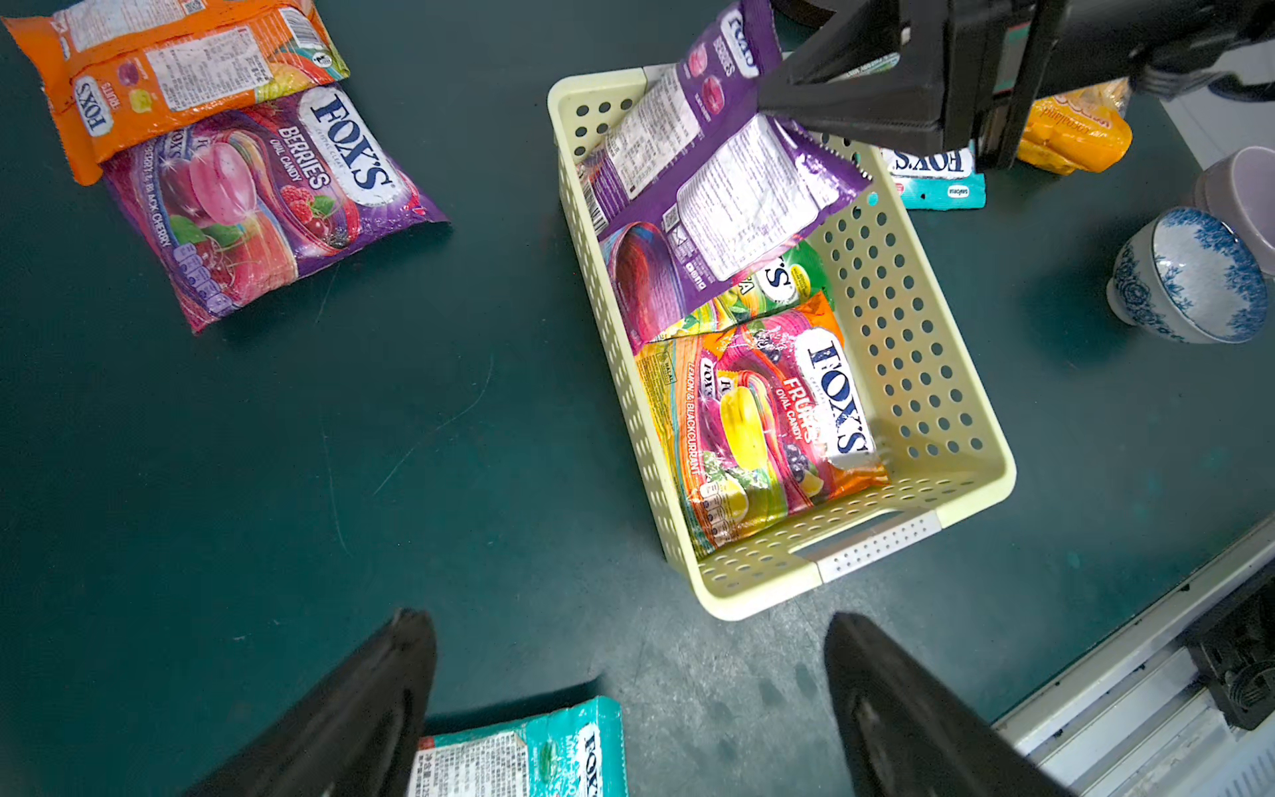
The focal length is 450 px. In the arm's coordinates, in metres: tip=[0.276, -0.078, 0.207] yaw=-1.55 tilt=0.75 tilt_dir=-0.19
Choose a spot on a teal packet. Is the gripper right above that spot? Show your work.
Teal packet: at (555, 754)
Where the gripper would land: (571, 555)
Offset right in the picture ≈ -0.007 m
Offset up in the picture ≈ -0.094 m
Picture right, in the arm's axes = (cos(yaw), sin(yaw)) = (cos(-1.55), sin(-1.55)) = (0.021, -1.000)
Picture up, in the arm's axes = (-sin(yaw), cos(yaw)) = (1.000, 0.021)
Move = offset right * picture right + offset up * picture up = -0.007 * (0.021, -1.000) + (-0.094) * (1.000, 0.021) = (-0.094, 0.005) m
Target = tip + move = (0.276, -0.078) + (-0.094, 0.005) = (0.182, -0.073) m
Distance to move = sqrt((-0.094)^2 + 0.005^2) = 0.094 m
Lined up (within 0.02 m)? 0.094 >= 0.02, so no
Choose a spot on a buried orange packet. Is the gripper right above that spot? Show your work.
Buried orange packet: at (767, 441)
Where the gripper would land: (571, 555)
Offset right in the picture ≈ 0.126 m
Offset up in the picture ≈ 0.066 m
Picture right, in the arm's axes = (cos(yaw), sin(yaw)) = (cos(-1.55), sin(-1.55)) = (0.021, -1.000)
Picture up, in the arm's axes = (-sin(yaw), cos(yaw)) = (1.000, 0.021)
Move = offset right * picture right + offset up * picture up = 0.126 * (0.021, -1.000) + 0.066 * (1.000, 0.021) = (0.069, -0.125) m
Target = tip + move = (0.276, -0.078) + (0.069, -0.125) = (0.345, -0.203) m
Distance to move = sqrt(0.069^2 + (-0.125)^2) = 0.143 m
Lined up (within 0.02 m)? 0.143 >= 0.02, so no
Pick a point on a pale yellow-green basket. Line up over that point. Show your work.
Pale yellow-green basket: at (932, 422)
Where the gripper would land: (571, 555)
Offset right in the picture ≈ 0.235 m
Offset up in the picture ≈ 0.078 m
Picture right, in the arm's axes = (cos(yaw), sin(yaw)) = (cos(-1.55), sin(-1.55)) = (0.021, -1.000)
Picture up, in the arm's axes = (-sin(yaw), cos(yaw)) = (1.000, 0.021)
Move = offset right * picture right + offset up * picture up = 0.235 * (0.021, -1.000) + 0.078 * (1.000, 0.021) = (0.083, -0.233) m
Target = tip + move = (0.276, -0.078) + (0.083, -0.233) = (0.359, -0.311) m
Distance to move = sqrt(0.083^2 + (-0.233)^2) = 0.247 m
Lined up before the move (within 0.02 m)? 0.247 >= 0.02, so no
